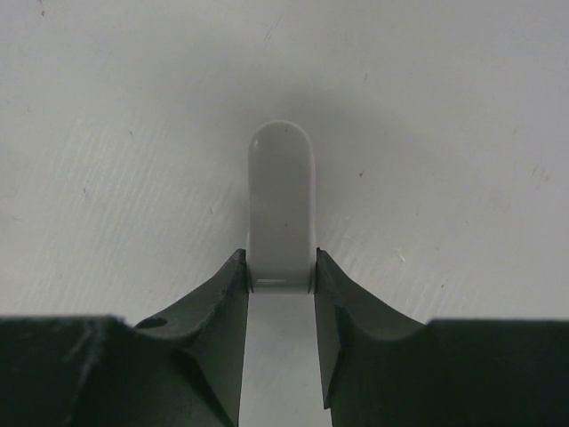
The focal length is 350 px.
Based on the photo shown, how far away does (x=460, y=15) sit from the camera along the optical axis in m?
0.165

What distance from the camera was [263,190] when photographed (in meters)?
0.117

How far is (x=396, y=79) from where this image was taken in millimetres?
166

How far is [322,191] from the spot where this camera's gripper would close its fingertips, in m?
0.040

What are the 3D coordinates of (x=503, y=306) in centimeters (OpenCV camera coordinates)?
(11.2, 4.6, 17.6)

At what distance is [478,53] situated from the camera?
16.7 cm

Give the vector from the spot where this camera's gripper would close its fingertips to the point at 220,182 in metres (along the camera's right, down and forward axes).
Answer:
(-0.030, -0.033, 0.016)

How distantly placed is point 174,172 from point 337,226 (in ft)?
0.270

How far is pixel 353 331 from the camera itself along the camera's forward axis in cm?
6.7

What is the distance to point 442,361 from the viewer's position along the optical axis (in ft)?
0.111

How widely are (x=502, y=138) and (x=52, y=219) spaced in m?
0.223

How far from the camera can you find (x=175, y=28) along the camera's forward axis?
160mm

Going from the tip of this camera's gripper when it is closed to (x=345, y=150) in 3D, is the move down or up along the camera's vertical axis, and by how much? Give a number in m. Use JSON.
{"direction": "up", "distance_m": 0.049}

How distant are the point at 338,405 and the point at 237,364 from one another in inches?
1.39

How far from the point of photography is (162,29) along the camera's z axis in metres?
0.160

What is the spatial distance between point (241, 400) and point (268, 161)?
126 millimetres

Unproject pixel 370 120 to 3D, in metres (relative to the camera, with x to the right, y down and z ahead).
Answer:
(0.041, -0.046, 0.167)

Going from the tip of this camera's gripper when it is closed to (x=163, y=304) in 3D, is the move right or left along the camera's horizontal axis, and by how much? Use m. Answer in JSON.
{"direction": "left", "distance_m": 0.058}

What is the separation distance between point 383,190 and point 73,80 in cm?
15.6

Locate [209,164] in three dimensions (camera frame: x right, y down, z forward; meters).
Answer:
(-0.036, -0.025, 0.165)

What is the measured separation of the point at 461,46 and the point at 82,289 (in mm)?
219

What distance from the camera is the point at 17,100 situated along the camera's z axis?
0.159m
